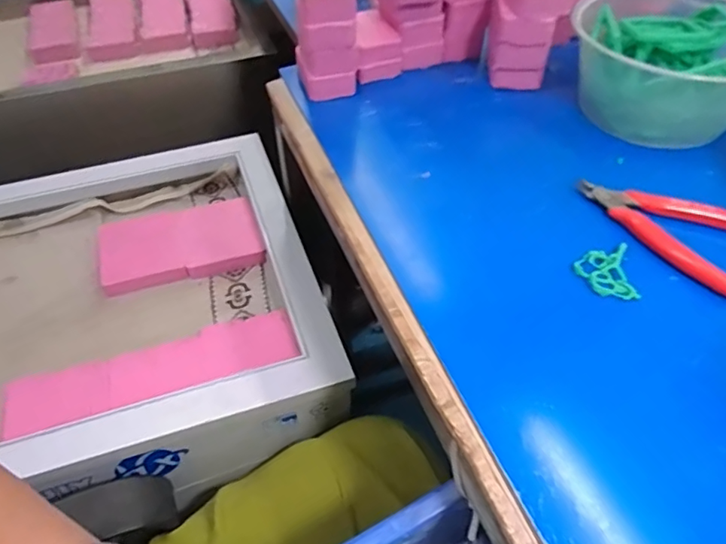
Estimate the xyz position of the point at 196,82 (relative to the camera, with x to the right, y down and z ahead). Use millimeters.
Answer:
(-254, -290, 782)

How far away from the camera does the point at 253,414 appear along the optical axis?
1.522ft

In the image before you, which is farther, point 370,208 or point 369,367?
point 369,367

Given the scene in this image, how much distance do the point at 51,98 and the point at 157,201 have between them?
0.724 ft

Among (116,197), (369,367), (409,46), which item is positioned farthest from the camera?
(369,367)

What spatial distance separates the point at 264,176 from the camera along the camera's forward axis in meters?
0.68

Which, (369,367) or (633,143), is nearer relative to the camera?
(633,143)

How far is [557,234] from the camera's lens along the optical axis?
37.5 centimetres

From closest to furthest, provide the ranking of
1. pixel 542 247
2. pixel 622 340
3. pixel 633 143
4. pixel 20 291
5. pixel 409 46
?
pixel 622 340 → pixel 542 247 → pixel 633 143 → pixel 409 46 → pixel 20 291

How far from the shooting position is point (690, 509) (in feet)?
0.87

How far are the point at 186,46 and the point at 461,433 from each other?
0.81 m

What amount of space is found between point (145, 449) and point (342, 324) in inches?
27.24

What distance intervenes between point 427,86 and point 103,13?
0.73 meters

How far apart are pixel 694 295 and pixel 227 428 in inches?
14.51

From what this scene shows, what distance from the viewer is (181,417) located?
0.45 m

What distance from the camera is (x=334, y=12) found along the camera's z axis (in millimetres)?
438

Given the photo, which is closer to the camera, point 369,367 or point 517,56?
point 517,56

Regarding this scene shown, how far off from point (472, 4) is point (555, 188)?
21.2cm

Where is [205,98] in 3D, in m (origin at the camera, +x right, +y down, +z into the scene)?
(-0.255, -0.281, 0.830)

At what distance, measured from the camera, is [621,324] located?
33.2 centimetres

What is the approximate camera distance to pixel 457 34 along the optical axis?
520 mm

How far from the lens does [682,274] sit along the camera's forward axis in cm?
35.7

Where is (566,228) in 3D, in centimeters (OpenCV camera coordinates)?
(14.0, -3.0, 37.8)
